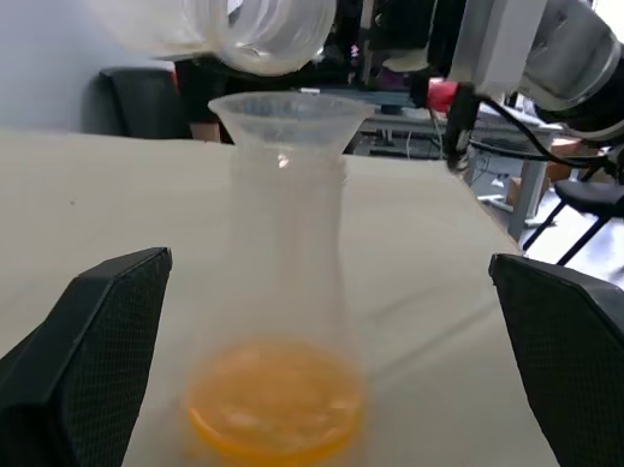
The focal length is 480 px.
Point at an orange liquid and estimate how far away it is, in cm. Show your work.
Position in the image: (293, 424)
Opposite edges: (188, 404), (362, 404)
Span in pixels = 362 − 188 = 174 px
True span ≈ 8.5 cm
Depth = focal length × true span ÷ span in pixels = 480 × 8.5 ÷ 174 = 23.4 cm
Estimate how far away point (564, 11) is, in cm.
24.4
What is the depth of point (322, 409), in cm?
22.9
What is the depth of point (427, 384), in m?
0.258
